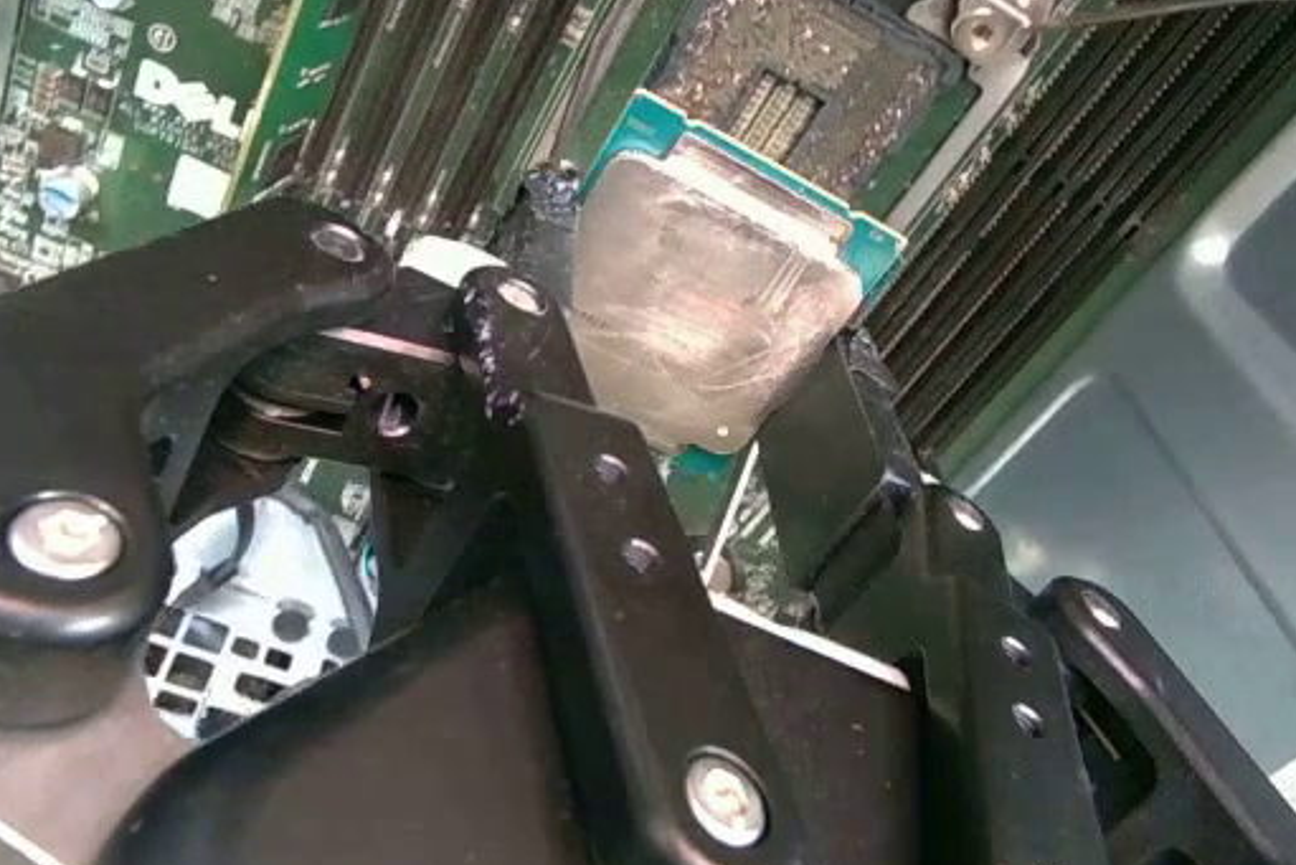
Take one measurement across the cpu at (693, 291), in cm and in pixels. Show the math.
True size ~ 4.0 cm
Endpoints: (576, 224), (809, 358)
Apparent size = sqrt((809 - 576)**2 + (358 - 224)**2) = 269 px
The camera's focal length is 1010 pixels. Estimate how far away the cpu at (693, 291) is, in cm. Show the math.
Depth = focal length * true size / apparent size = 1010 * 4.0 / 269 = 15.0 cm
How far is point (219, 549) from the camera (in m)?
0.280
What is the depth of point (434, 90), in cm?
19.3
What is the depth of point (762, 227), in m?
0.138
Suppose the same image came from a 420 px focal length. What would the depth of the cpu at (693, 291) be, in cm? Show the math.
Depth = focal length * true size / apparent size = 420 * 4.0 / 269 = 6.2 cm
